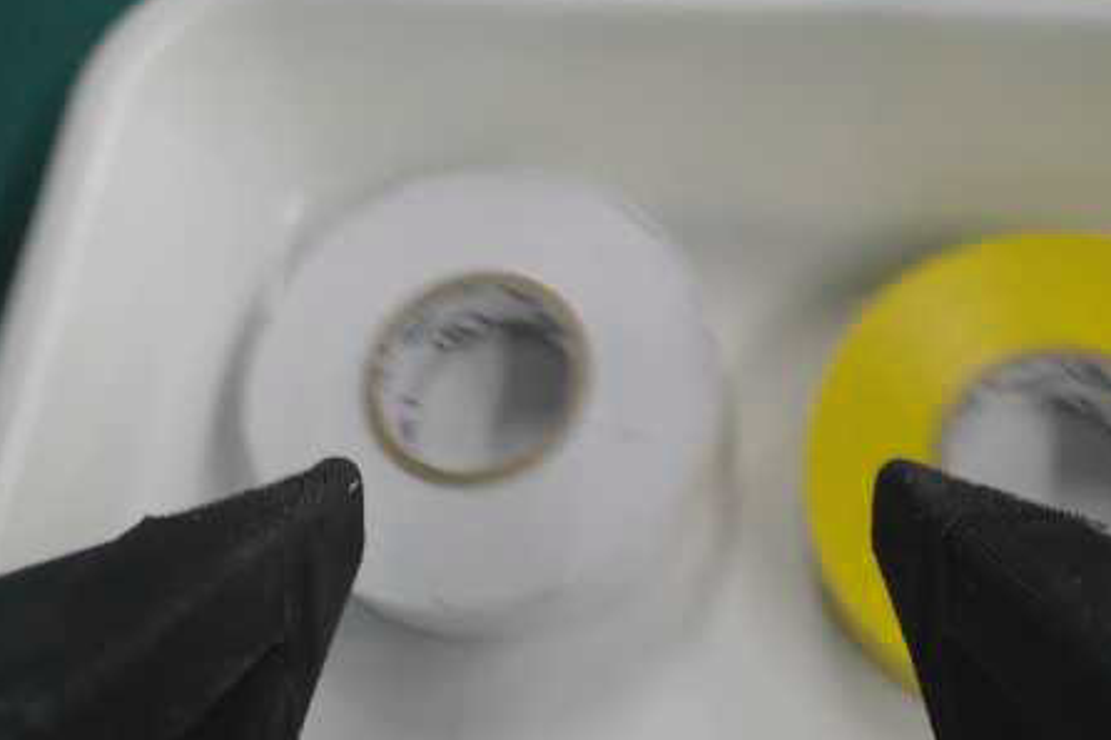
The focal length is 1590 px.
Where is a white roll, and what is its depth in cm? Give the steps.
Location: (491, 337)
Endpoints: (254, 470), (706, 331)
Size in the image = sqrt((706 - 254)**2 + (470 - 331)**2) = 473 px
Physical size ~ 7.3 cm
Distance = focal length * physical size / size in the image = 1590 * 7.3 / 473 = 24.5 cm
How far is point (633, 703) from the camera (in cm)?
24.4
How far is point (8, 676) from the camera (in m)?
0.098
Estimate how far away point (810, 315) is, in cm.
26.0
